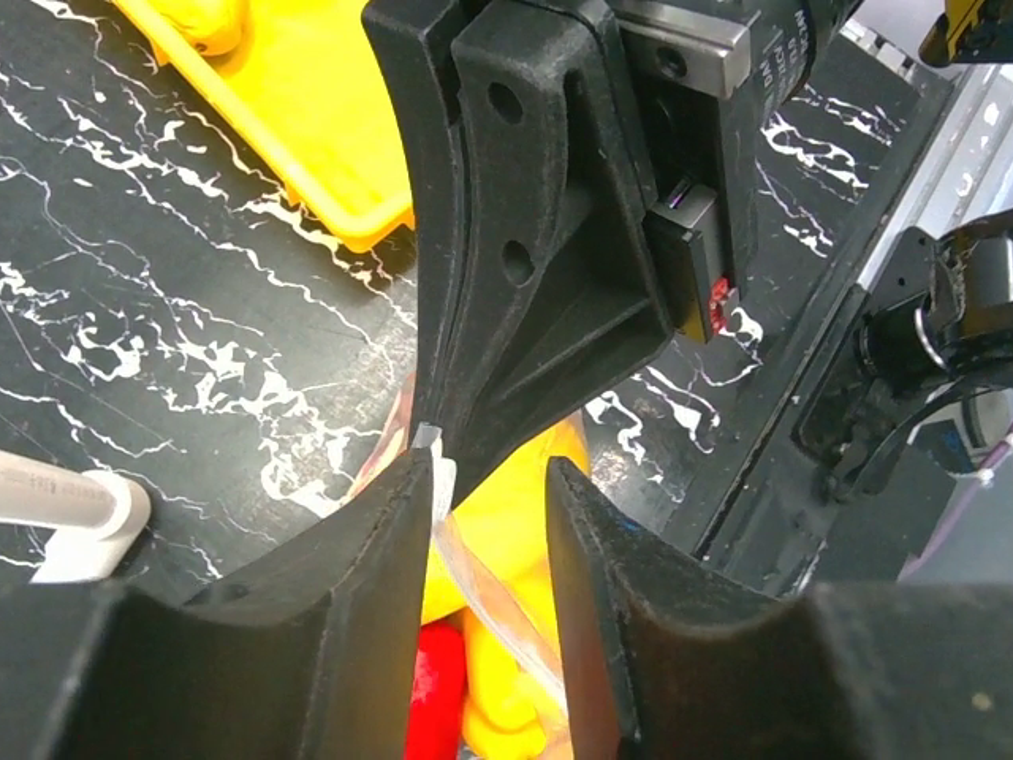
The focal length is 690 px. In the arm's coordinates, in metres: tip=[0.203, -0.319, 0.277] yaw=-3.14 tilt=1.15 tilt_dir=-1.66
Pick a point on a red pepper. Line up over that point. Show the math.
Red pepper: at (440, 649)
Where the gripper would land: (468, 481)
Offset right in the picture: about 0.009 m (as if seen from straight overhead; perspective puts the point's pixel left of the landing spot)
Offset up in the picture: about -0.054 m
Picture right, in the arm's axes = (cos(yaw), sin(yaw)) = (cos(-3.14), sin(-3.14)) = (-1.000, -0.002)
Picture up, in the arm's axes = (-sin(yaw), cos(yaw)) = (0.002, -1.000)
Move = offset right * picture right + offset up * picture up = 0.009 * (-1.000, -0.002) + (-0.054) * (0.002, -1.000) = (-0.009, 0.054) m
Target = tip + move = (0.203, -0.319) + (-0.009, 0.054) = (0.194, -0.265) m
Distance to move = sqrt((-0.009)^2 + 0.054^2) = 0.055 m
Lined up to begin with (within 0.02 m)? 0.055 >= 0.02, so no
